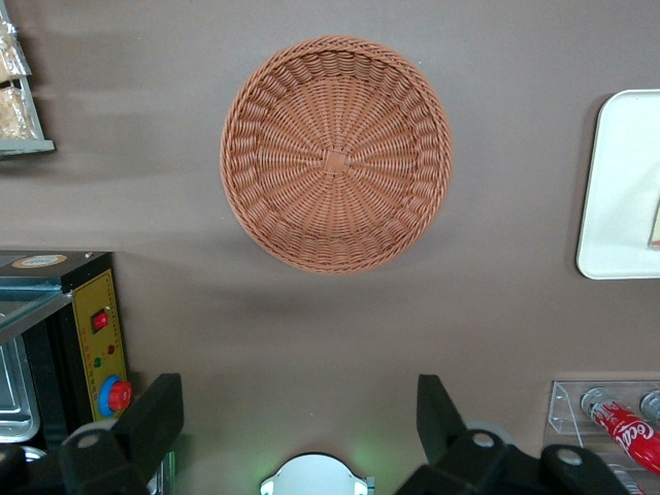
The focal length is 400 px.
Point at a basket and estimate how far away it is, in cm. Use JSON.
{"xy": [335, 162], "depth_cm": 54.7}
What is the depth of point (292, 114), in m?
0.53
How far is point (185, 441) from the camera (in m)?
0.69
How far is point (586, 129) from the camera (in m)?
0.55
